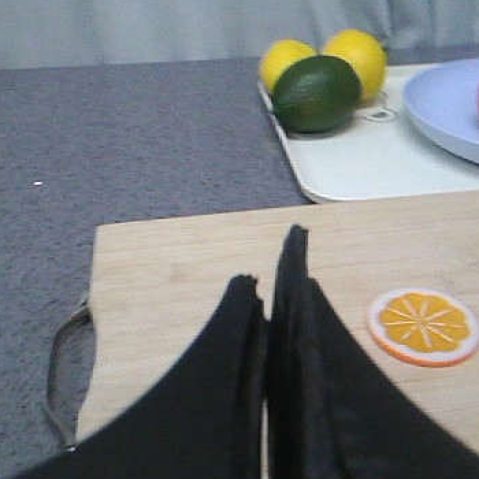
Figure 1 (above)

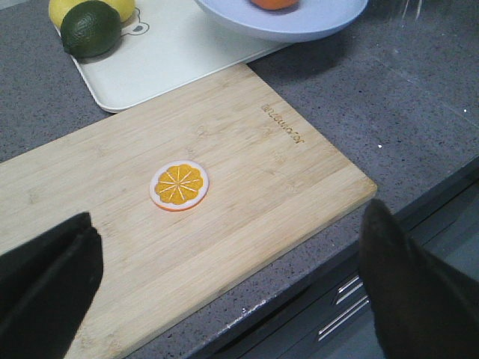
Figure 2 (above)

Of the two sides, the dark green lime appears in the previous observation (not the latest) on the right.
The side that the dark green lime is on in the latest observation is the left.
